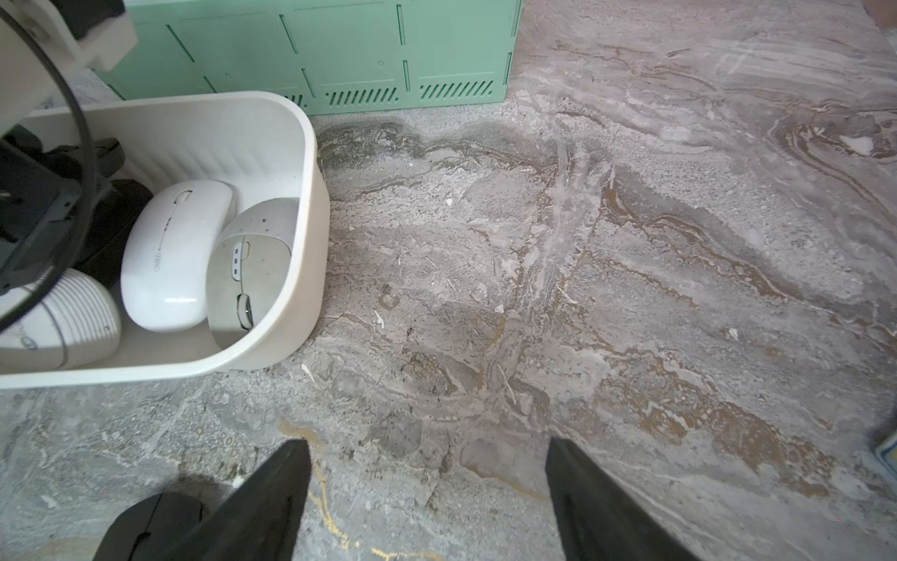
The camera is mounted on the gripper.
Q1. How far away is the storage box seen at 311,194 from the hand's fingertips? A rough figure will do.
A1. 14 cm

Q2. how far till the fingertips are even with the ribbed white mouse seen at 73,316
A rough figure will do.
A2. 9 cm

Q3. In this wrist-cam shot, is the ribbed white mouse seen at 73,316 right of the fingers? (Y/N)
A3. N

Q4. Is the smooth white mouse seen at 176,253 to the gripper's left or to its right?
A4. left

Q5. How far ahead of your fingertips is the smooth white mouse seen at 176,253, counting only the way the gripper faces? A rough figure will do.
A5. 13 cm

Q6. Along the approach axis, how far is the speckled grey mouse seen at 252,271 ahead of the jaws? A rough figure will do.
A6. 11 cm

